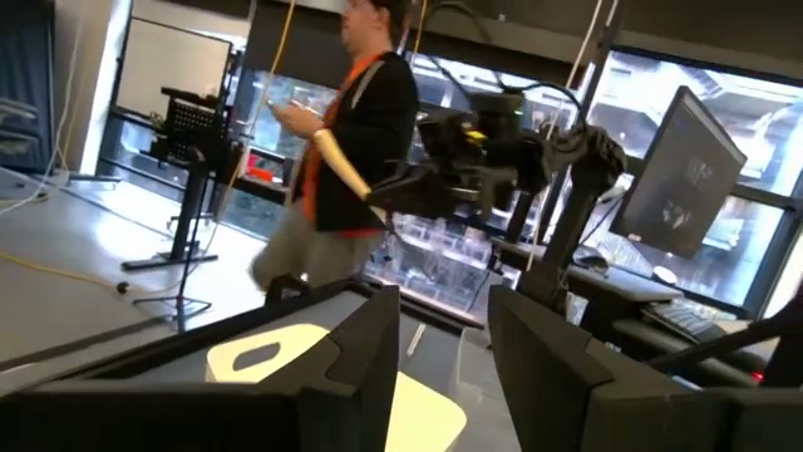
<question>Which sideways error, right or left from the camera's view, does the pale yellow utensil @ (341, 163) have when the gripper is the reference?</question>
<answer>left</answer>
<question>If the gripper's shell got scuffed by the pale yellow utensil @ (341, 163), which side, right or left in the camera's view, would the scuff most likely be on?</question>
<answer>left</answer>
